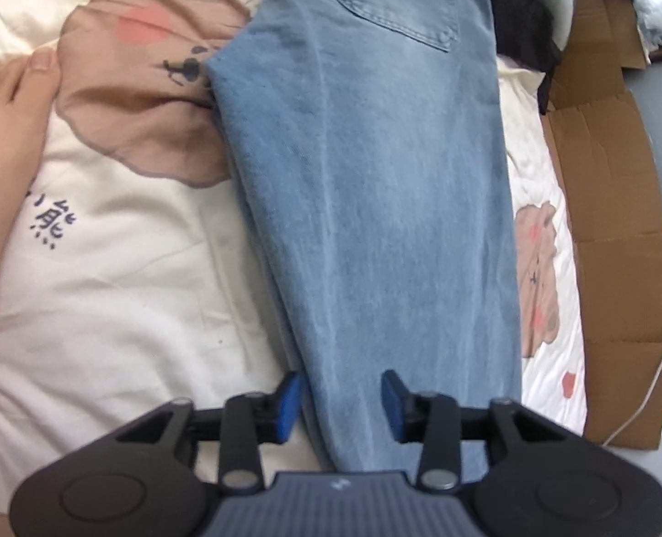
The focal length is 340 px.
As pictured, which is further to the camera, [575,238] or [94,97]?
[575,238]

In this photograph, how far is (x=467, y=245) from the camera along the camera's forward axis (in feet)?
0.723

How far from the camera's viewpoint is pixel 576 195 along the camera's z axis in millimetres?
532

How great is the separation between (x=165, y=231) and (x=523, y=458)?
6.34 inches

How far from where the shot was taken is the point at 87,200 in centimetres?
12.4

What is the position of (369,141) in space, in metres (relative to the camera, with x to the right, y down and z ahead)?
(0.020, -0.070, 0.178)

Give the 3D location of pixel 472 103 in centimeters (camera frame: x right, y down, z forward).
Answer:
(11.5, -14.0, 24.2)

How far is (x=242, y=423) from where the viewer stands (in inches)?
3.22

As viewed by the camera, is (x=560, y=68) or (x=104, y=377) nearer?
(x=104, y=377)

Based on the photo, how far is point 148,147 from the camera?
14.2cm

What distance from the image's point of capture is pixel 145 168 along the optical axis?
141 millimetres

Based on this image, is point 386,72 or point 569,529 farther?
point 386,72

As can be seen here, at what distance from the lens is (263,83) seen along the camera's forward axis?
14.7 centimetres

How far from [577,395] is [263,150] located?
0.660m

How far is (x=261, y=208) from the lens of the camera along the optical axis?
5.49 inches

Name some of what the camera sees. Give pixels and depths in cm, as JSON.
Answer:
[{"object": "cream printed duvet", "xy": [129, 297], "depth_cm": 13.3}]

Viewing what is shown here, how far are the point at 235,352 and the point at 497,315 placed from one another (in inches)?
8.13

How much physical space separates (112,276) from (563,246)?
569 mm
